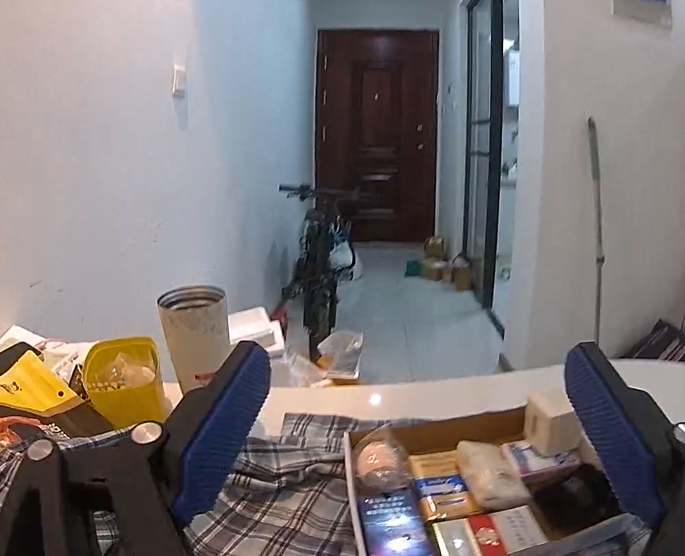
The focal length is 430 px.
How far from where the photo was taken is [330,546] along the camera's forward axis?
12.67 inches

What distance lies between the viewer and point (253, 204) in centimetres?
215.9

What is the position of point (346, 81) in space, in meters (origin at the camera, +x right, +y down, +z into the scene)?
(-0.011, -1.905, 3.835)

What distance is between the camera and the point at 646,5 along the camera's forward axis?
3.655 feet

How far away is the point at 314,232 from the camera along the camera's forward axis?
8.463 feet

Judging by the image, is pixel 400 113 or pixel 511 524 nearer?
pixel 511 524

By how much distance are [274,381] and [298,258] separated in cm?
194.6

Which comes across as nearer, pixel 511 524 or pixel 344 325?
pixel 511 524

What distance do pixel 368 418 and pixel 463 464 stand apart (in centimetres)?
17.5

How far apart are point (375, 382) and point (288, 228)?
4.778ft

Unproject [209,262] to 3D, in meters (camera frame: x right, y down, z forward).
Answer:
(-0.519, -0.049, 1.595)

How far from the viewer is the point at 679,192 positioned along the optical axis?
4.398 ft

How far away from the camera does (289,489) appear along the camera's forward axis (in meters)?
0.395

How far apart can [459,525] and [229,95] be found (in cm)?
177.9

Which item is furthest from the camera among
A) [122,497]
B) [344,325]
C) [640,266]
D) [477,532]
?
[344,325]

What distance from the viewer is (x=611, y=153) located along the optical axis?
4.371ft

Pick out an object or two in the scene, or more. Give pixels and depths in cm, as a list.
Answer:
- yellow tub [121,377]: 46.7 cm
- cup [194,340]: 44.1 cm

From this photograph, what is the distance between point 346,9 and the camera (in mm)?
3554
